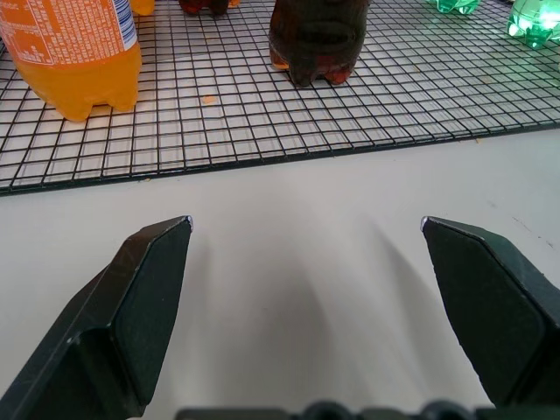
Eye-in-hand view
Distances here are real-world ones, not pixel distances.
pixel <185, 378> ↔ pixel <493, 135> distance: 0.21 metres
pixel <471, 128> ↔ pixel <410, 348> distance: 0.15 metres
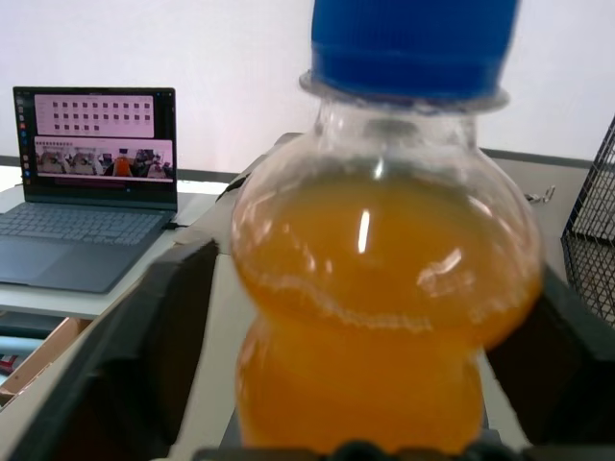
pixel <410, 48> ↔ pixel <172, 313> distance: 0.07 metres
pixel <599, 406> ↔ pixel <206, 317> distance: 0.08 metres
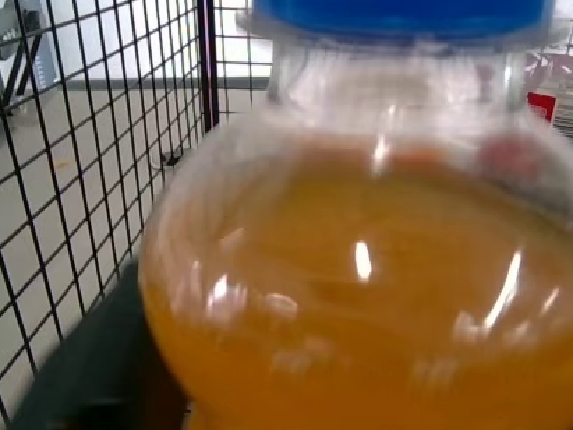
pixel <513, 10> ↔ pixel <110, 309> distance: 0.06 metres
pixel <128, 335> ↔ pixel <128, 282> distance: 0.01 metres
